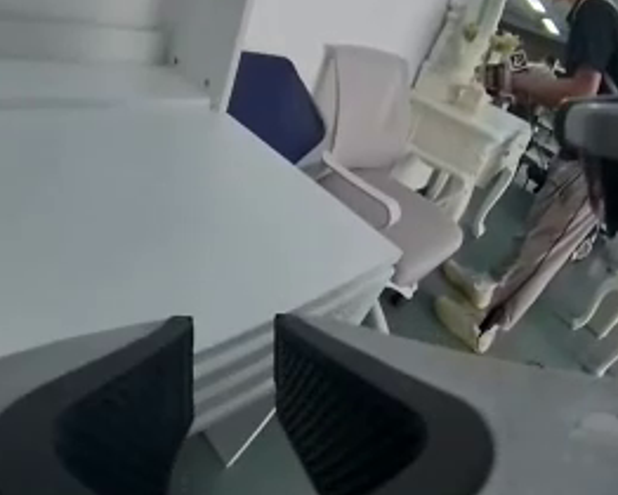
Relative to the camera, is the spot at pixel 166,55 nearer than the spot at pixel 83,17?
[A] Yes
[B] No

B

Estimate how far from the lens the spot at pixel 241,350 is.
[A] 49.7 centimetres
[B] 13.0 centimetres
[C] 25.4 centimetres
[D] 6.6 centimetres

C

Find out if the spot at pixel 376,69 is farther than 200 centimetres from the camera
[A] Yes
[B] No

B

